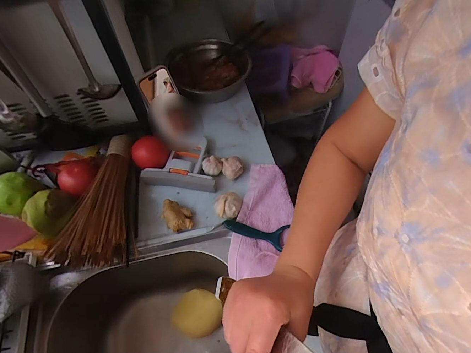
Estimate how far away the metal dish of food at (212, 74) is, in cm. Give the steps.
Endpoints: (165, 63), (251, 63)
Real size ≈ 21.5 cm
Apparent size = 251 - 165 = 86 px
Focal length ≈ 260 px
Depth = focal length · real size / apparent size = 260 · 21.5 / 86 = 65.0 cm
